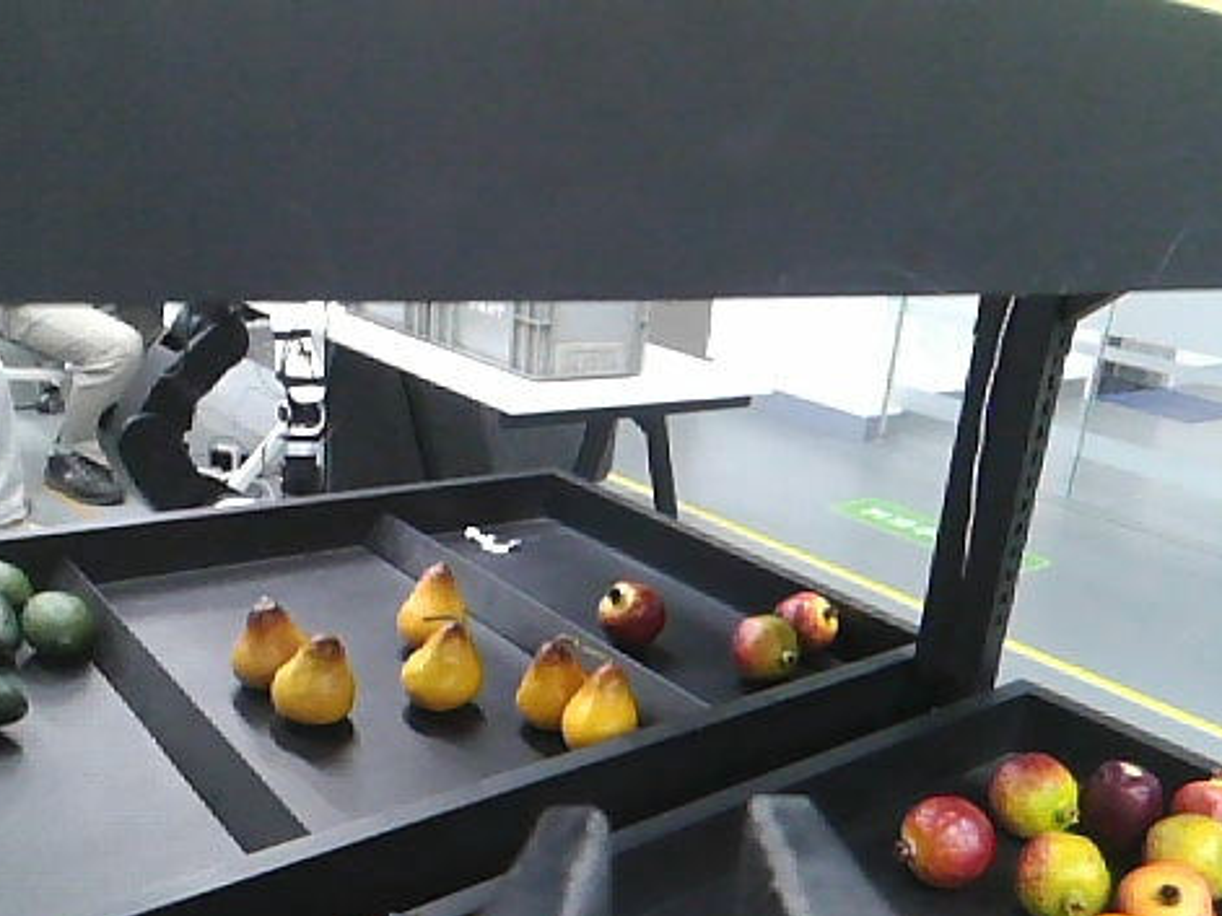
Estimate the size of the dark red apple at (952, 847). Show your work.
Real size ≈ 7.6 cm
Endpoints: (912, 807), (980, 875)
Size in the image = √((980 - 912)² + (875 - 807)²) = 96 px
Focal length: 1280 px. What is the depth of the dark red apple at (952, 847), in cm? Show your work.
Distance = focal length × real size / size in the image = 1280 × 7.6 / 96 = 101.3 cm
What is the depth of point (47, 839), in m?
0.994
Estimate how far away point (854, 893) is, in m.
0.102
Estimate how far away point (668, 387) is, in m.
2.537
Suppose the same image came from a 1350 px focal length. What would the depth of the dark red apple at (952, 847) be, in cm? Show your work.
Distance = focal length × real size / size in the image = 1350 × 7.6 / 96 = 106.9 cm
